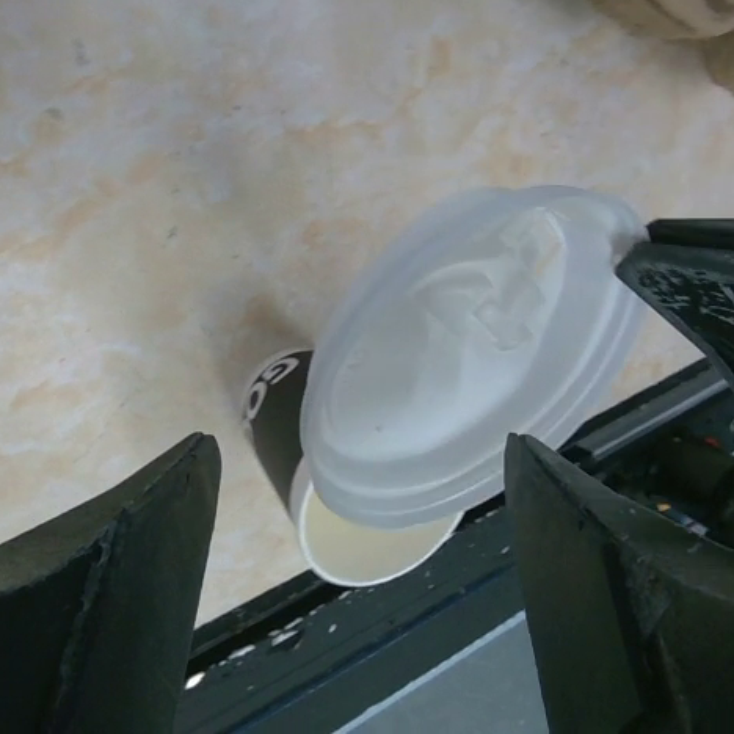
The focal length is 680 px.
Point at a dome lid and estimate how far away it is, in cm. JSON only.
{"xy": [468, 358], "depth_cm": 16.3}
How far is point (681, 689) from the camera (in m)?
0.066
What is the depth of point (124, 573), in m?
0.089
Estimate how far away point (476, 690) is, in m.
0.565
